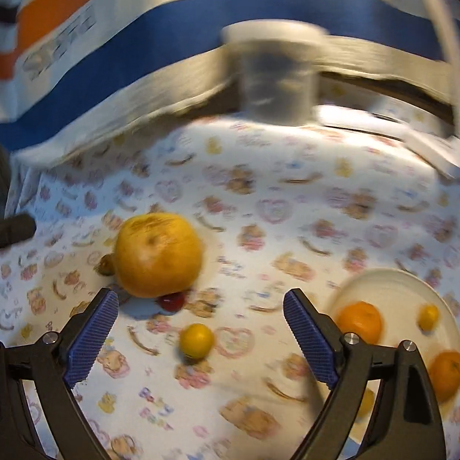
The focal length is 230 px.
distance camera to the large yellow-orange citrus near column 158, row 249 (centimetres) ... 17.6
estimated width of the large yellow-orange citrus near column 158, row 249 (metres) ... 0.079
